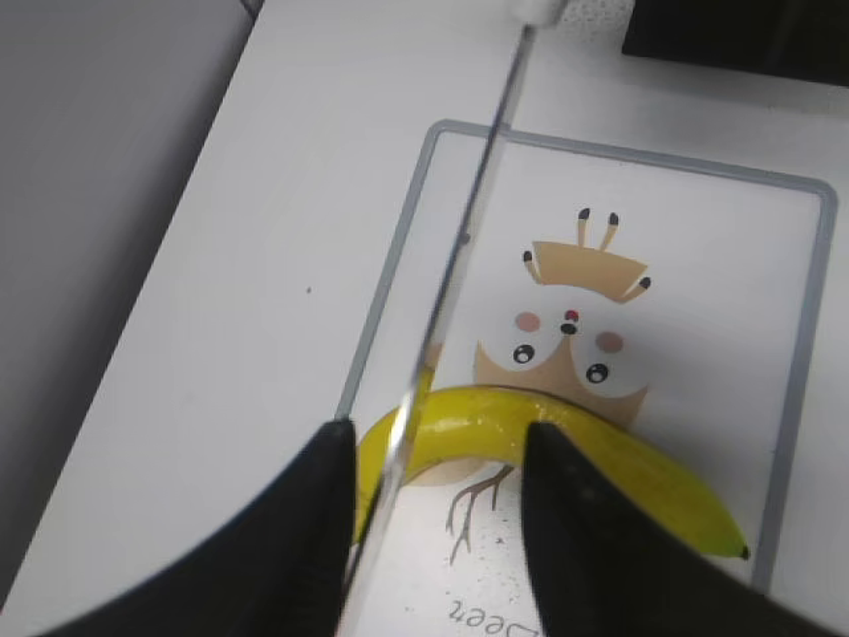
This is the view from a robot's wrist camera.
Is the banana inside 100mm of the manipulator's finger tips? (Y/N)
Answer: N
